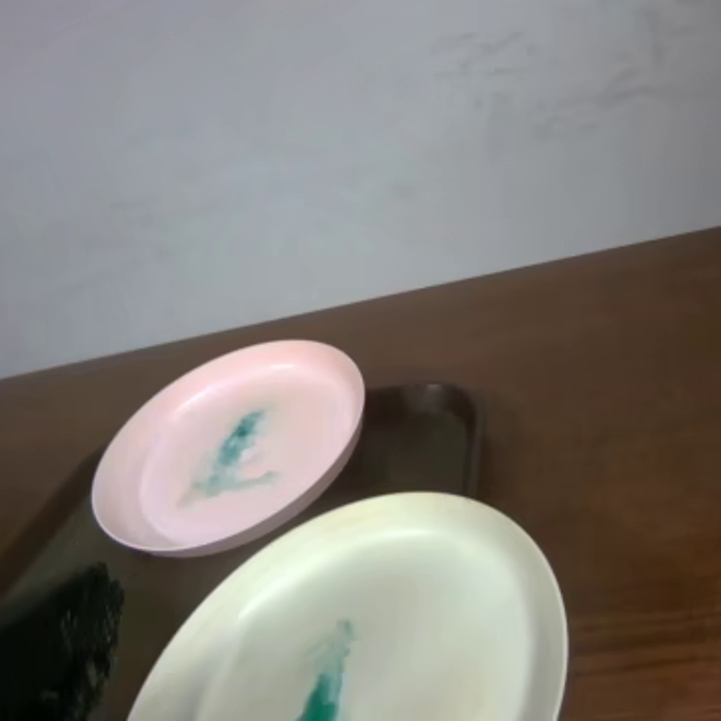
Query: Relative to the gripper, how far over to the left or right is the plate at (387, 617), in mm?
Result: 18 mm to the left
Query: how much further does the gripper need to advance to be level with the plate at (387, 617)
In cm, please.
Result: 14.4 cm
